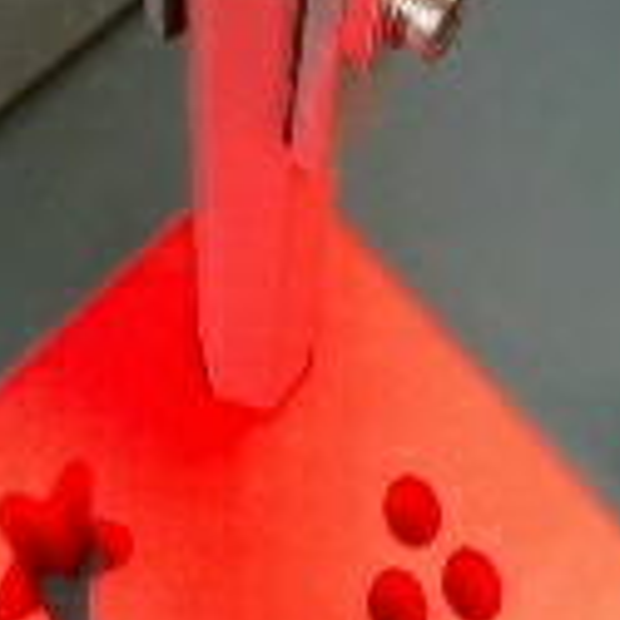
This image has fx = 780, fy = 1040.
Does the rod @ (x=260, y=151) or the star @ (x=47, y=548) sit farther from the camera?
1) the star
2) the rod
1)
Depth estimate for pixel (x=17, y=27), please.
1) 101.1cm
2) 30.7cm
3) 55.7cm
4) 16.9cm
2)
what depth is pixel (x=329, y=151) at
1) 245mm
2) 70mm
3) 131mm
3)
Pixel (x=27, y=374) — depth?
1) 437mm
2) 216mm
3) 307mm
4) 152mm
2)
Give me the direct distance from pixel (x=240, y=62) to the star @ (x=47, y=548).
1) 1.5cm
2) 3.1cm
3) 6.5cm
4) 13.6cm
4)
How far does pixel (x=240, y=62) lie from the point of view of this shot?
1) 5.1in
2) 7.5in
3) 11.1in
1)
